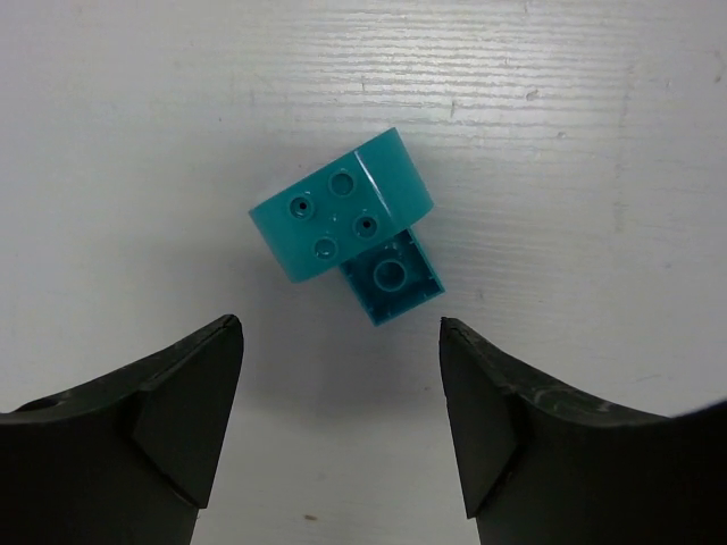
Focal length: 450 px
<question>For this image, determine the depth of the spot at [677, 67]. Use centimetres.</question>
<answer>16.4 cm</answer>
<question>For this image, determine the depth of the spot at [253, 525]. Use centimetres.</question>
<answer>24.6 cm</answer>
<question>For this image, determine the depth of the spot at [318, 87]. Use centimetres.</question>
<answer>17.5 cm</answer>
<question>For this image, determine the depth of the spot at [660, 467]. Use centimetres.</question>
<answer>4.6 cm</answer>
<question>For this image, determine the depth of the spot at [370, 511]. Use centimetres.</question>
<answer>23.7 cm</answer>
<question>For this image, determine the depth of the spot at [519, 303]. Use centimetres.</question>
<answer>19.6 cm</answer>
